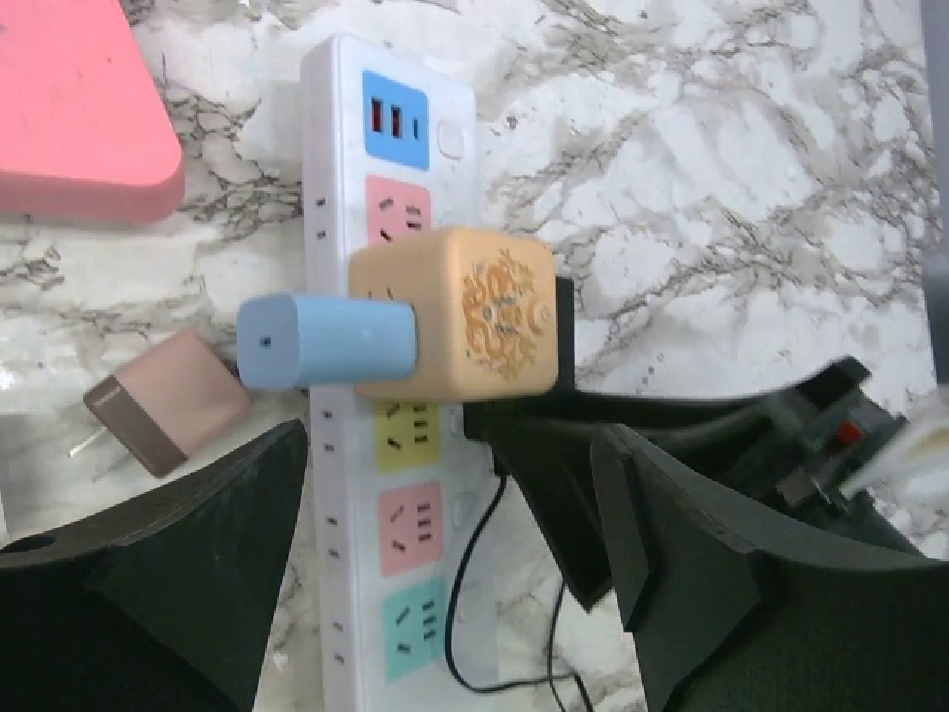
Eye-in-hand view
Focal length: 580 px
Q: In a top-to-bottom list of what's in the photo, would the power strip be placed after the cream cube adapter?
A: no
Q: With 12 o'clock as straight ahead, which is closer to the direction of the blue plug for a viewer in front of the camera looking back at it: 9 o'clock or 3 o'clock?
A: 3 o'clock
